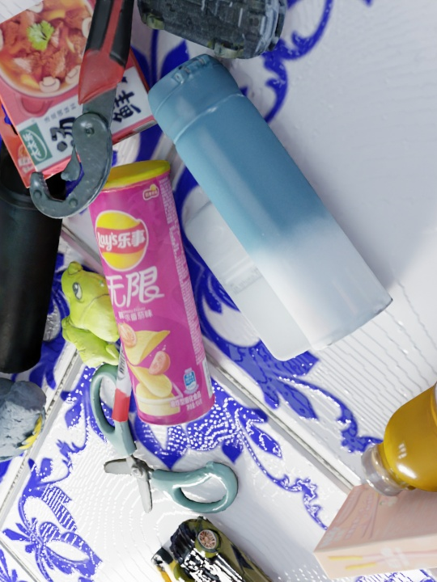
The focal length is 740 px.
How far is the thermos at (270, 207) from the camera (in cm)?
51.8
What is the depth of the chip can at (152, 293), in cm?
61.0
